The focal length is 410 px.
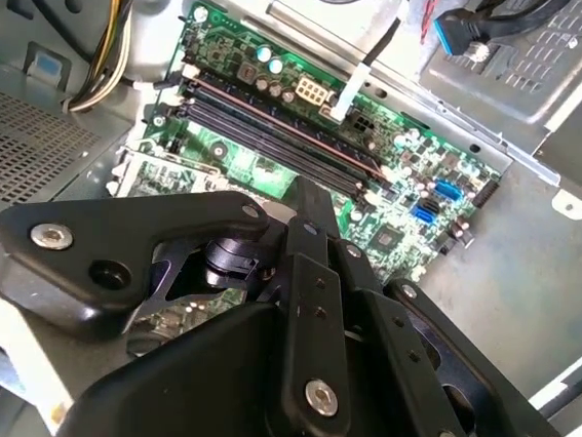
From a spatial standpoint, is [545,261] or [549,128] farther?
[545,261]

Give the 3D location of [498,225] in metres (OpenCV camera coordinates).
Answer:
(0.148, 0.005, 0.289)

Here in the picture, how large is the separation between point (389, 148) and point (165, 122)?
0.506 ft

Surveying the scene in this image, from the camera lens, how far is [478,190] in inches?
11.92

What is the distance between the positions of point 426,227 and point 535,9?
6.88 inches

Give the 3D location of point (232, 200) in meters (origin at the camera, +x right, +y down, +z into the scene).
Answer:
(-0.017, -0.005, 0.115)

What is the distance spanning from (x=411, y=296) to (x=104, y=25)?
24.5cm

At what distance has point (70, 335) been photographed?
0.066 m

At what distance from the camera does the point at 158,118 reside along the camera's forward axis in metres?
0.266

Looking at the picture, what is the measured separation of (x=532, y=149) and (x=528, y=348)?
13.1 cm

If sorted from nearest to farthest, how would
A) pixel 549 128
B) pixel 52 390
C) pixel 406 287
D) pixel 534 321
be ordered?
pixel 52 390 → pixel 406 287 → pixel 549 128 → pixel 534 321

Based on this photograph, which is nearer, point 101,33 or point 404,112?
point 101,33

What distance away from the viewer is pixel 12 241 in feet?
0.212

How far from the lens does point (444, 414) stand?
0.070 metres

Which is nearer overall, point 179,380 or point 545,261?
point 179,380

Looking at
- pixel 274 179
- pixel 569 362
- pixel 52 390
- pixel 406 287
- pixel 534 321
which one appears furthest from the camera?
pixel 274 179

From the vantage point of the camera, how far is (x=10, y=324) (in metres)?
0.066

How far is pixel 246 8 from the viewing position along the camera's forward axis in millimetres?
244

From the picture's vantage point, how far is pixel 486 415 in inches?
3.48

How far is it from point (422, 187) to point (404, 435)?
0.828 feet

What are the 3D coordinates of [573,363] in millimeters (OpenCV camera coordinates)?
(132, 68, 189)

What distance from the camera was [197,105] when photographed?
0.260m

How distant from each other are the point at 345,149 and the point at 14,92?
200mm
